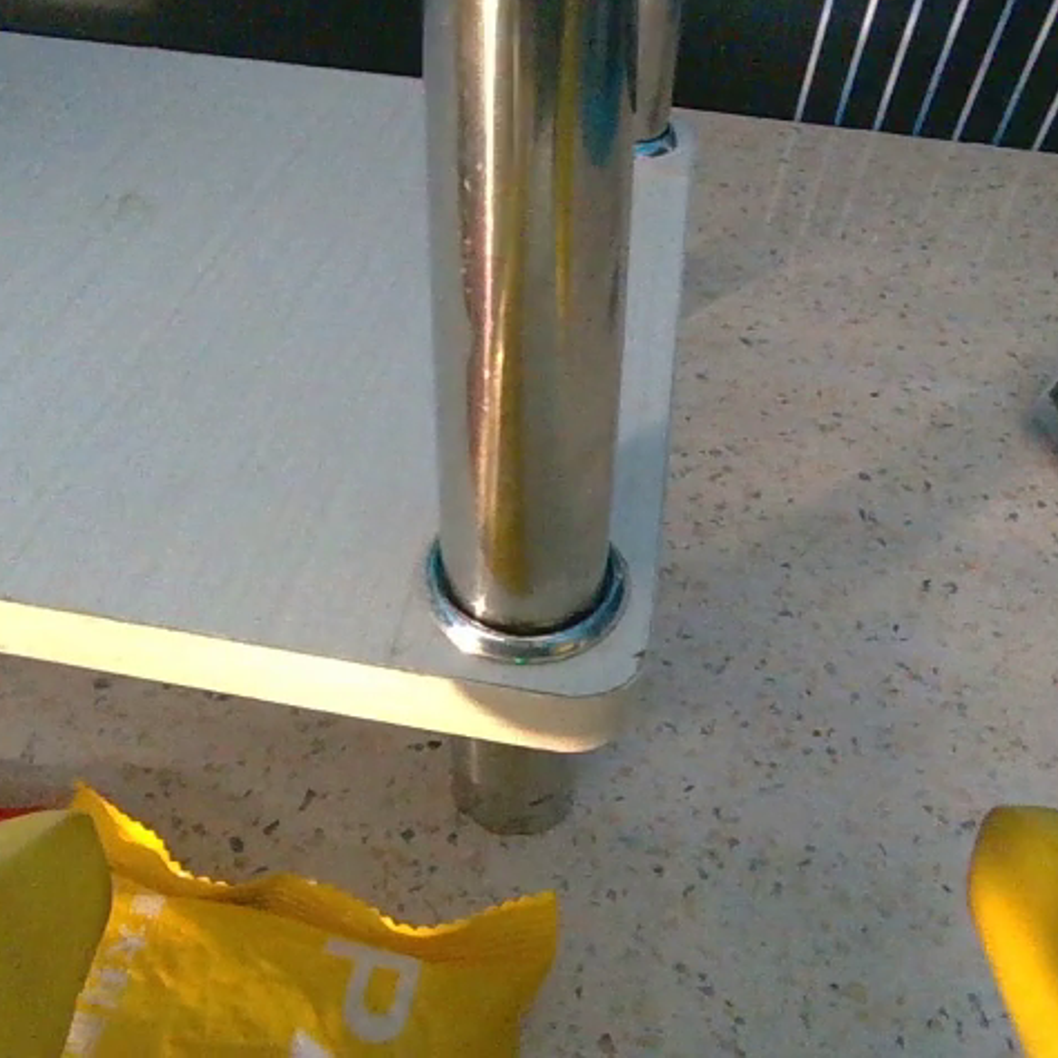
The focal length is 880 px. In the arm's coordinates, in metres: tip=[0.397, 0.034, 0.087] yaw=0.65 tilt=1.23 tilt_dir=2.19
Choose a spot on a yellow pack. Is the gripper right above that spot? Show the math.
Yellow pack: pixel (284, 967)
Going straight down, the gripper lands at: (507, 1022)
Offset right in the picture ≈ -0.035 m
Offset up in the picture ≈ 0.004 m
Picture right, in the arm's axes = (cos(yaw), sin(yaw)) = (cos(0.65), sin(0.65)) = (0.796, 0.605)
Picture up, in the arm's axes = (-sin(yaw), cos(yaw)) = (-0.605, 0.796)
Move = offset right × picture right + offset up × picture up = -0.035 × (0.796, 0.605) + 0.004 × (-0.605, 0.796) = (-0.030, -0.018) m
Target = tip + move = (0.397, 0.034) + (-0.030, -0.018) = (0.367, 0.016) m
Distance to move = √((-0.030)² + (-0.018)²) = 0.035 m
Lined up (within 0.02 m)? 0.035 ≥ 0.02, so no
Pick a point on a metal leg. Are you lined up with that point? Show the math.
Metal leg: pixel (512, 789)
Going straight down, the gripper lands at: (507, 1022)
Offset right in the picture ≈ 0.000 m
Offset up in the picture ≈ 0.038 m
Picture right, in the arm's axes = (cos(yaw), sin(yaw)) = (cos(0.65), sin(0.65)) = (0.796, 0.605)
Picture up, in the arm's axes = (-sin(yaw), cos(yaw)) = (-0.605, 0.796)
Move = offset right × picture right + offset up × picture up = 0.000 × (0.796, 0.605) + 0.038 × (-0.605, 0.796) = (-0.023, 0.030) m
Target = tip + move = (0.397, 0.034) + (-0.023, 0.030) = (0.374, 0.064) m
Distance to move = √((-0.023)² + 0.030²) = 0.038 m
Lined up (within 0.02 m)? 0.038 ≥ 0.02, so no
